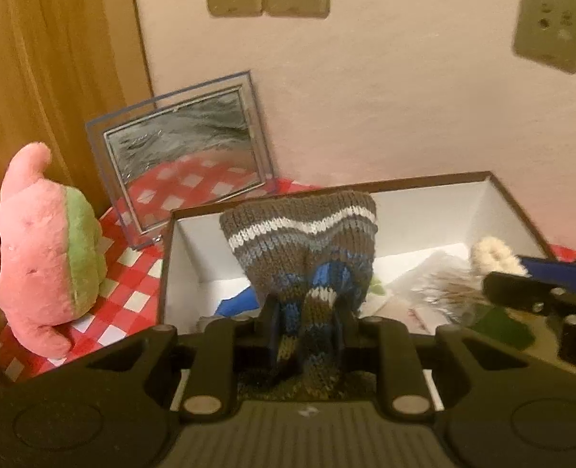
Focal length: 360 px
Which sits further from the lens, the point at (169, 338) or the point at (144, 50)? Answer in a sentence.
Given the point at (144, 50) and the point at (169, 338), the farther one from the lens is the point at (144, 50).

Distance of the point at (260, 109) relative to the point at (93, 46) in mm? Answer in a sentence.
The point at (93, 46) and the point at (260, 109) sit about 264 mm from each other.

How far would I have to move to get from the point at (343, 232) to the point at (169, 338) in a straight line in mm? Answer in a sentence.
The real-world distance between the point at (343, 232) and the point at (169, 338) is approximately 97 mm.

Which is farther out, the point at (343, 232) or the point at (225, 313)? Answer in a sentence.
Of the point at (343, 232) and the point at (225, 313), the more remote from the camera is the point at (225, 313).

How much depth separates the point at (82, 455) from the point at (260, 109) in mm? Answer in a sentence.
Subtracting the depth of the point at (82, 455) from that of the point at (260, 109) gives 441 mm.

How far away does the point at (93, 46) sit from the point where this was shot in mm? Answer in a sentence.
The point at (93, 46) is at a depth of 391 mm.

